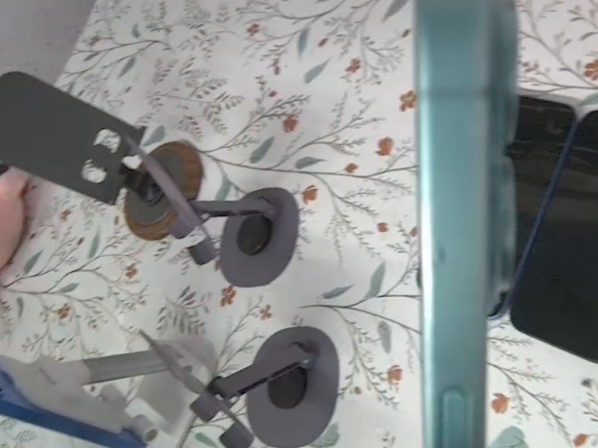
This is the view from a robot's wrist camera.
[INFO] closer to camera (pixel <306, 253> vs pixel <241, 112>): Pixel <306, 253>.
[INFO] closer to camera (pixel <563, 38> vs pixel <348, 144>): Pixel <563, 38>.
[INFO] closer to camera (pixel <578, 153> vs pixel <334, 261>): Pixel <578, 153>.
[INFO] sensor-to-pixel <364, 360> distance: 369 millimetres.
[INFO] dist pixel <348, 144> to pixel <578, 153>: 194 millimetres.
